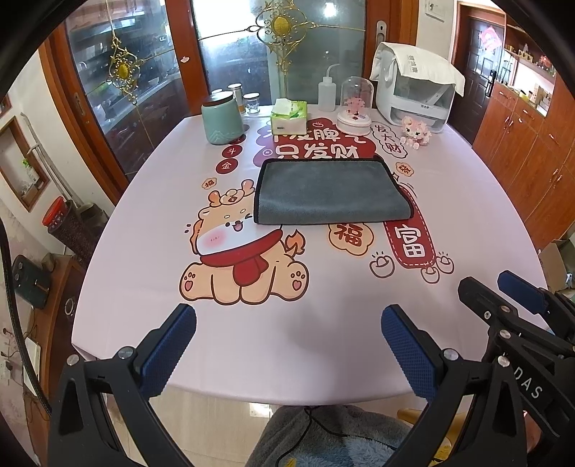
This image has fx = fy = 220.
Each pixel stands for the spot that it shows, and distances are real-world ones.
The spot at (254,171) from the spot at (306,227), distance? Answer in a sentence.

Going straight from the spot at (254,171) to the spot at (306,227) covers 20.2 cm.

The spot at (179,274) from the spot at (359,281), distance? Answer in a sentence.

Going straight from the spot at (179,274) to the spot at (359,281) covers 29.6 cm.

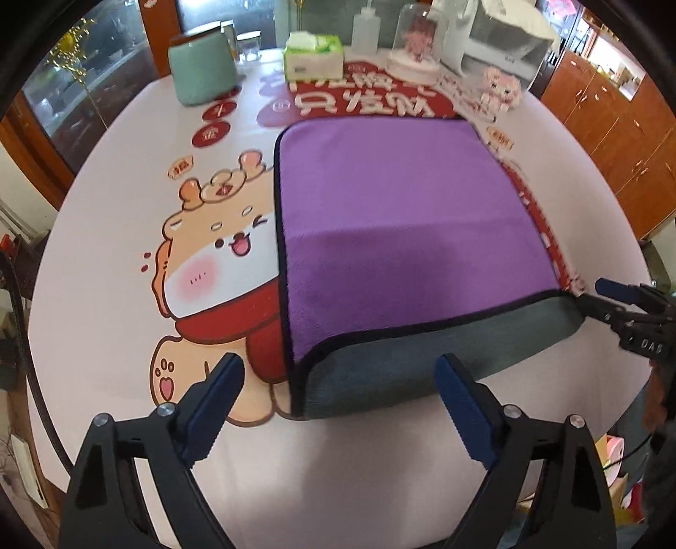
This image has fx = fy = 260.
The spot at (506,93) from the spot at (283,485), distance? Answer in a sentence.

Going straight from the spot at (506,93) to the spot at (283,485) covers 67.7 cm.

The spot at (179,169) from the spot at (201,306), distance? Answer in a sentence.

Going straight from the spot at (179,169) to the spot at (201,306) covers 18.7 cm.

